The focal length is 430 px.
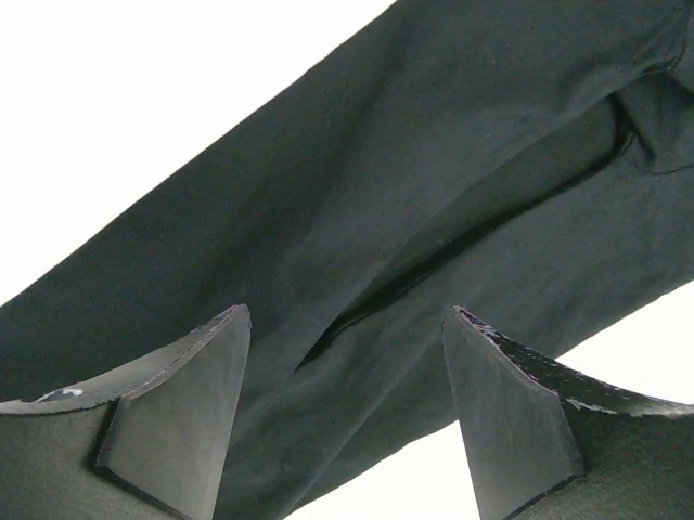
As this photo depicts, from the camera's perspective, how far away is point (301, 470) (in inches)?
9.87

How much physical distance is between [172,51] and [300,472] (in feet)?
0.757

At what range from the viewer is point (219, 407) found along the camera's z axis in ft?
0.383

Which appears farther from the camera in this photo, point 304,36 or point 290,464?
point 290,464

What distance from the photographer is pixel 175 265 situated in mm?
199

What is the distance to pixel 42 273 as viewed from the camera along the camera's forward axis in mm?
198

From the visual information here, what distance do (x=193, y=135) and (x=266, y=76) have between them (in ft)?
0.141

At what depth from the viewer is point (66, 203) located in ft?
0.623

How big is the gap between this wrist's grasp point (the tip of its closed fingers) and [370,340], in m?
0.095

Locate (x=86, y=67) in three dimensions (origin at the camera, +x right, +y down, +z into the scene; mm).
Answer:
(-109, -83, 174)

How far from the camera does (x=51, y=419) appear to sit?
0.052 meters

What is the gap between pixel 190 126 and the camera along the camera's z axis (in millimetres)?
192

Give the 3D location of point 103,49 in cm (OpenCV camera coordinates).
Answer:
(-10.2, -9.0, 17.4)

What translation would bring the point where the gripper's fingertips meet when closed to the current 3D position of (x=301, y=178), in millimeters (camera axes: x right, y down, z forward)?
(-21, -59, 51)

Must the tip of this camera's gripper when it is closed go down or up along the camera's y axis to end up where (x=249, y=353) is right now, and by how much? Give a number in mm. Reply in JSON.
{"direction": "down", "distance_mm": 24}

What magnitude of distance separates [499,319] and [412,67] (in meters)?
0.162

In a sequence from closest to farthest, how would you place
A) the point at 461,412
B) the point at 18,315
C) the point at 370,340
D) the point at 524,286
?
1. the point at 461,412
2. the point at 18,315
3. the point at 370,340
4. the point at 524,286

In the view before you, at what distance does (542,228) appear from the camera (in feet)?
0.832

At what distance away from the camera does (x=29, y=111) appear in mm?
175

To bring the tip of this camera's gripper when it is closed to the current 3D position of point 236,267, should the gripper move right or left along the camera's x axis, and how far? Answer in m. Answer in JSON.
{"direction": "left", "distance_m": 0.053}

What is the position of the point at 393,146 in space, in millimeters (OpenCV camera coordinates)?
(19, -54, 190)

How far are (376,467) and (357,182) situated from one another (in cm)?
21.2

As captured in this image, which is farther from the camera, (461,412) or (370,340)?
(370,340)

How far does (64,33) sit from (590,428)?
218 mm

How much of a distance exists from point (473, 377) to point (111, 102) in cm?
18.2

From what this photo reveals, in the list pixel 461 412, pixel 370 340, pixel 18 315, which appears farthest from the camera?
pixel 370 340

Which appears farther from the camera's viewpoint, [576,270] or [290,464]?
[576,270]
